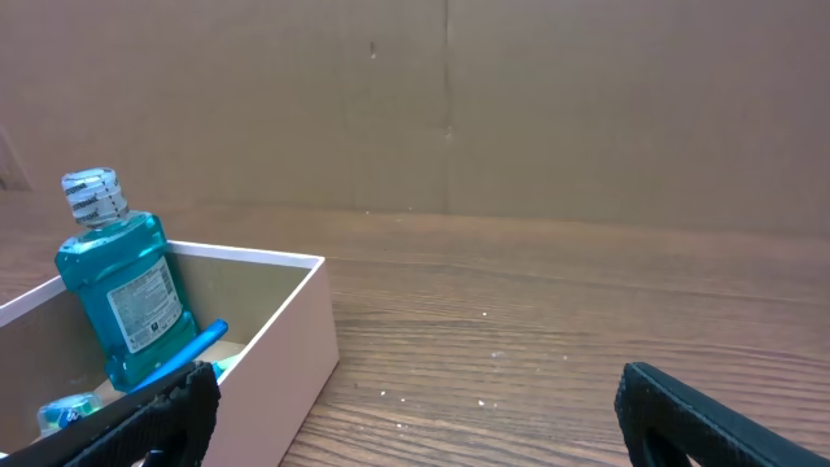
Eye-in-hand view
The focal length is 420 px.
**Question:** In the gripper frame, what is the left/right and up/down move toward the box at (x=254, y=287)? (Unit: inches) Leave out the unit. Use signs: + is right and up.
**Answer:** (-5.1, -4.5)

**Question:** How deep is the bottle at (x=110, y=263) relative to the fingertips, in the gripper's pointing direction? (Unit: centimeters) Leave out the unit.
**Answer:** 18.1

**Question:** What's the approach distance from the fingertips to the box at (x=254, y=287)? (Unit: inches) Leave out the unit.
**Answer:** 8.8

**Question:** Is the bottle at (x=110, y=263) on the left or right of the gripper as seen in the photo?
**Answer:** left

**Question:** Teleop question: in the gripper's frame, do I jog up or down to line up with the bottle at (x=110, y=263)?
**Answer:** down

